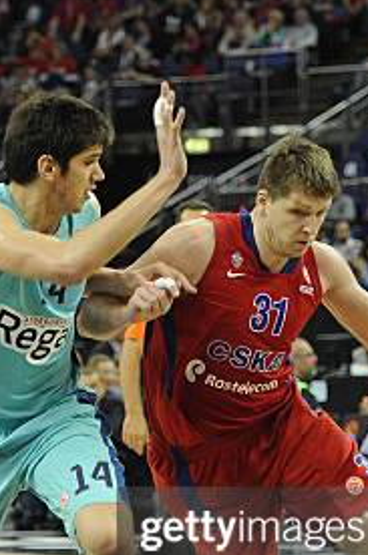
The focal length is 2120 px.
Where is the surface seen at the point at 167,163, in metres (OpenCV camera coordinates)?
(-0.04, -0.29, 5.36)

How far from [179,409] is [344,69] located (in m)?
16.1

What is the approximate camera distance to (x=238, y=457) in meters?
6.62

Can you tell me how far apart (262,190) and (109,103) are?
57.3ft

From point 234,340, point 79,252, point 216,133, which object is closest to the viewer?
point 79,252

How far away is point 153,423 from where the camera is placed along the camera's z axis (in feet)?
22.1

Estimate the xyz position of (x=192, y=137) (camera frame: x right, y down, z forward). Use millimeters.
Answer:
(86, -1481, 22541)

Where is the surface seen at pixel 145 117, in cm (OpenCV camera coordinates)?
(-42, -178, 2368)

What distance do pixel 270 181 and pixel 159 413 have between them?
95 centimetres

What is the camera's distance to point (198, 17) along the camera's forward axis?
25356 millimetres

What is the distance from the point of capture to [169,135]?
539 cm

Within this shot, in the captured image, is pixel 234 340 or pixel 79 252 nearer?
pixel 79 252

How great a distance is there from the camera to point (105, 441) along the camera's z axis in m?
5.88

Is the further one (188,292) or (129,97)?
(129,97)

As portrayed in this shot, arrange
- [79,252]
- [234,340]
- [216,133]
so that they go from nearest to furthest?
[79,252] → [234,340] → [216,133]

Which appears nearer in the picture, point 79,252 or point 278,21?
point 79,252

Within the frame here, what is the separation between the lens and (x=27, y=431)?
229 inches

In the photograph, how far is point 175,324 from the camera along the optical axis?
641 centimetres

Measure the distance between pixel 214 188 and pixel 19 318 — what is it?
1403 centimetres

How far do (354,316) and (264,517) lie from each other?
0.68 m

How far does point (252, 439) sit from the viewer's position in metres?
6.59

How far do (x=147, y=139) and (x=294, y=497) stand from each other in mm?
17431

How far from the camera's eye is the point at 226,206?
63.9 feet
